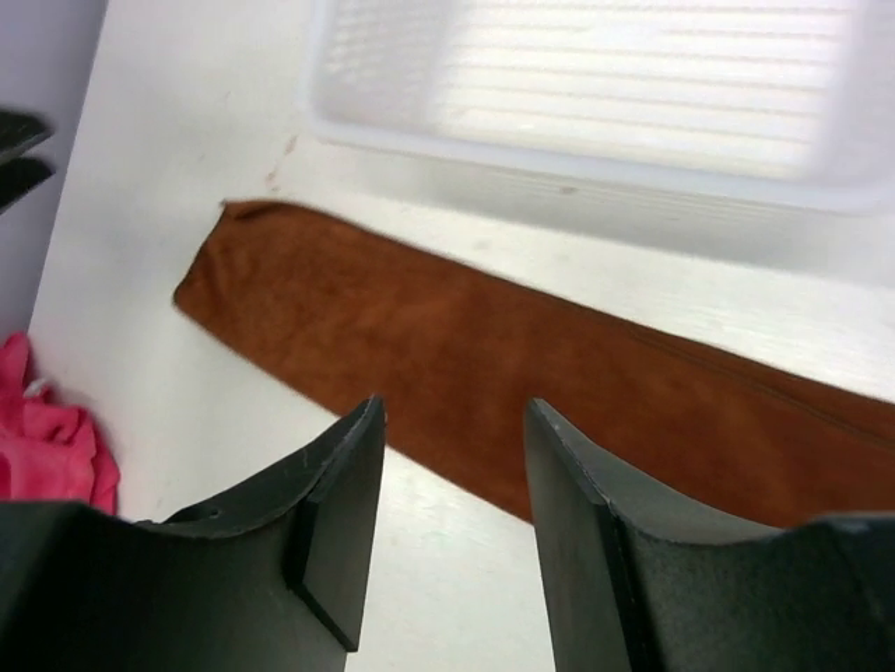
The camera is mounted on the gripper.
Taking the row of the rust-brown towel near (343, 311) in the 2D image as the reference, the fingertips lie below it.
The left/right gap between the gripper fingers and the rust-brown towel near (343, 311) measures 3.6 in to the left.
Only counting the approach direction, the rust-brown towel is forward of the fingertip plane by 8.6 in.
